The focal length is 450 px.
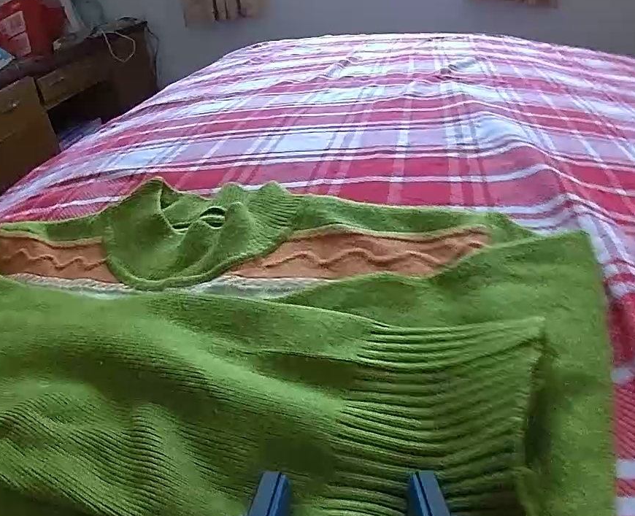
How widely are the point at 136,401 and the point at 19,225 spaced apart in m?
0.239

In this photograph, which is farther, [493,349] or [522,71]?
[522,71]

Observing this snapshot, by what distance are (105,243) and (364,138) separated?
0.219 meters

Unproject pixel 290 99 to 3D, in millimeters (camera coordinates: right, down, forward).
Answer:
(-34, -194, 520)

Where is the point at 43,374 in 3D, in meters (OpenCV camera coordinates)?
(-0.121, 0.044, 0.166)

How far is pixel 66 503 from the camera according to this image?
11.1 centimetres

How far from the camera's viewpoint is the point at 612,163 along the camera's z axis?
29.6 cm

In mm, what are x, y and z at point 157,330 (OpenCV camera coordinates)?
(-65, 27, 171)

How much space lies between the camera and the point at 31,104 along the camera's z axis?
137.6 centimetres

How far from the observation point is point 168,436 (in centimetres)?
12.8

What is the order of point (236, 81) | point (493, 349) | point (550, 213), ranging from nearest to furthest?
1. point (493, 349)
2. point (550, 213)
3. point (236, 81)

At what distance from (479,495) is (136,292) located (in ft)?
0.638

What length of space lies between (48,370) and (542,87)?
592mm

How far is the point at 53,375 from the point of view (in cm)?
16.5

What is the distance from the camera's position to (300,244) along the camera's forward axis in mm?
235

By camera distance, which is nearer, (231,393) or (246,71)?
(231,393)

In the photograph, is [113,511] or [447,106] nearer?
[113,511]

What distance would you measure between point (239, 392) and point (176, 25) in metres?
2.337

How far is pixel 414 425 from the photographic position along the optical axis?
0.119 m

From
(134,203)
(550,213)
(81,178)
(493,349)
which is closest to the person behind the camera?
(493,349)

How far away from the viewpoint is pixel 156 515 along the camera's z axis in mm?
106

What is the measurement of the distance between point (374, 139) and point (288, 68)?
447 mm

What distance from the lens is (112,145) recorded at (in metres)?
0.483
